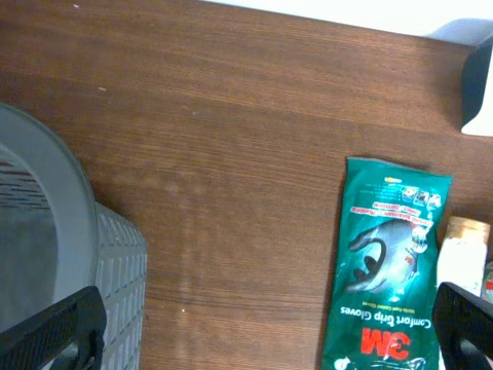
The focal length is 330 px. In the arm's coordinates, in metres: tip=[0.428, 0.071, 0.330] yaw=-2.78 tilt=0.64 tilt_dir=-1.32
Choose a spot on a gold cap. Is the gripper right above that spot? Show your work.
Gold cap: at (465, 227)
Spot straight below the gripper: (247, 259)
Gap right in the picture: about 0.272 m
Gap up in the picture: about 0.041 m
Picture right, in the arm's axes = (cos(yaw), sin(yaw)) = (cos(-2.78), sin(-2.78)) = (-0.935, -0.354)
Picture up, in the arm's axes = (-sin(yaw), cos(yaw)) = (0.354, -0.935)
Move = gap right * picture right + gap up * picture up = 0.272 * (-0.935, -0.354) + 0.041 * (0.354, -0.935) = (-0.240, -0.135) m
Goal = tip + move = (0.428, 0.071) + (-0.240, -0.135) = (0.188, -0.064) m
Distance to move = sqrt((-0.240)^2 + (-0.135)^2) = 0.275 m
Lined up (within 0.02 m)? 0.275 >= 0.02, so no
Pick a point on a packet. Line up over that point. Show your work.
Packet: at (380, 337)
Spot straight below the gripper: (247, 259)
Gap right in the picture: about 0.163 m
Gap up in the picture: about -0.093 m
Picture right, in the arm's axes = (cos(yaw), sin(yaw)) = (cos(-2.78), sin(-2.78)) = (-0.935, -0.354)
Picture up, in the arm's axes = (-sin(yaw), cos(yaw)) = (0.354, -0.935)
Move = gap right * picture right + gap up * picture up = 0.163 * (-0.935, -0.354) + (-0.093) * (0.354, -0.935) = (-0.185, 0.029) m
Goal = tip + move = (0.428, 0.071) + (-0.185, 0.029) = (0.243, 0.100) m
Distance to move = sqrt((-0.185)^2 + 0.029^2) = 0.187 m
Lined up to begin with (within 0.02 m)? 0.187 >= 0.02, so no
